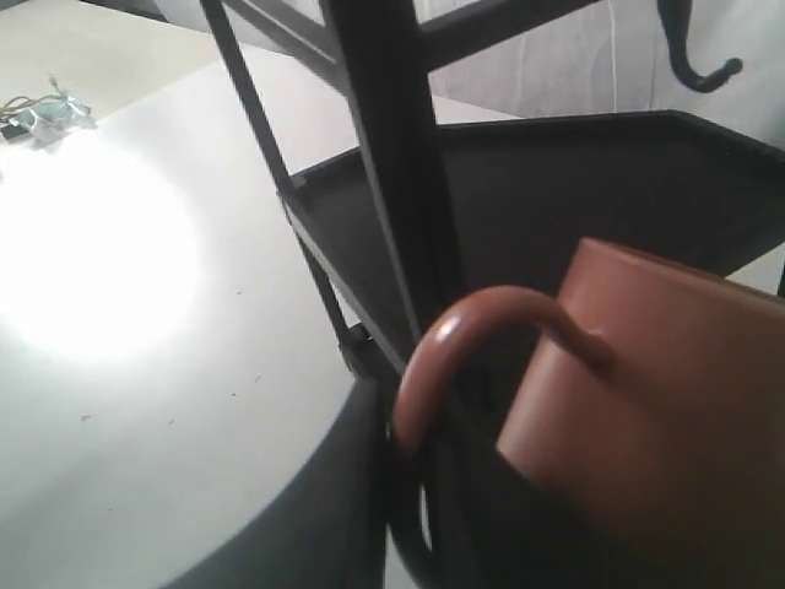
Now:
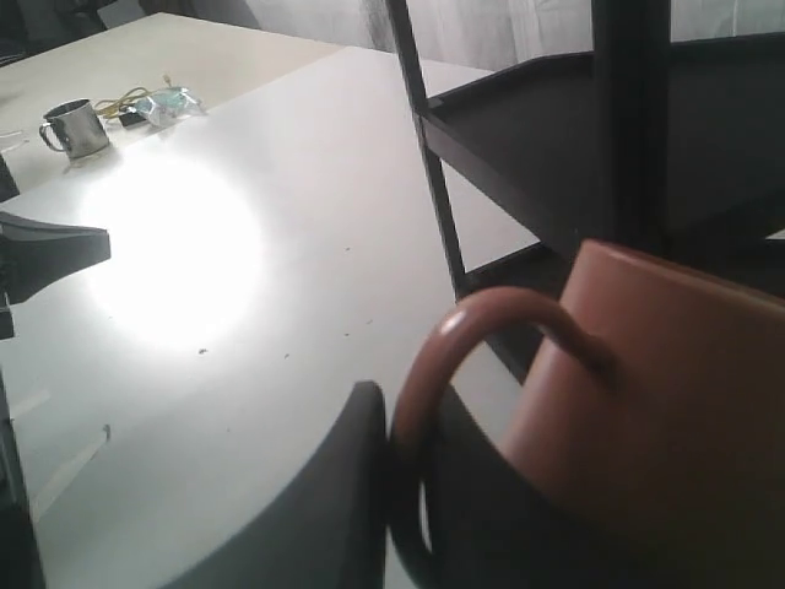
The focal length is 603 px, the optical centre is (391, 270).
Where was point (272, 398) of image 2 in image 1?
[156, 470]
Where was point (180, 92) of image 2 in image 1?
[66, 102]
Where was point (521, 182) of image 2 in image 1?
[367, 294]
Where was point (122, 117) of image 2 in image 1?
[3, 129]
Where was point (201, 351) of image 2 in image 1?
[84, 417]
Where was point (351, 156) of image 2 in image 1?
[246, 180]
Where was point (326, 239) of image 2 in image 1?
[217, 281]
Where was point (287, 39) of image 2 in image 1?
[183, 34]
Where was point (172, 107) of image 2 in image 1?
[58, 118]
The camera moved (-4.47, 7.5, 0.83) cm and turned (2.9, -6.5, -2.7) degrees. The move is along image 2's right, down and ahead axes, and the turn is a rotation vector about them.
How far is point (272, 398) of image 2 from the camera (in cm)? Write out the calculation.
Same point in image 1: (156, 470)
Lens distortion: small
With the camera's turn undone = (156, 470) rotated by (-2.9, 6.5, 2.7) degrees = (219, 487)
Disparity in y = 487 − 398 = 89 px
Pixels from centre = 487 − 270 = 217 px
Depth = (focal length × move down − pixels from centre × move ahead) ÷ disparity = (603 × 7.5 − 217 × 0.83) ÷ 89 = (4522.5 − 180.11) ÷ 89 = 4342.39 ÷ 89 = 48.8 cm
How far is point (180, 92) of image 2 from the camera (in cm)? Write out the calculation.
Same point in image 1: (66, 102)
Lens distortion: small
With the camera's turn undone = (66, 102) rotated by (-2.9, 6.5, 2.7) degrees = (160, 130)
Disparity in y = 130 − 92 = 38 px
Pixels from centre = 130 − 270 = -140 px
Depth = (focal length × move down − pixels from centre × move ahead) ÷ disparity = (603 × 7.5 − (-140) × 0.83) ÷ 38 = (4522.5 − (-116.2)) ÷ 38 = 4638.7 ÷ 38 = 122.1 cm
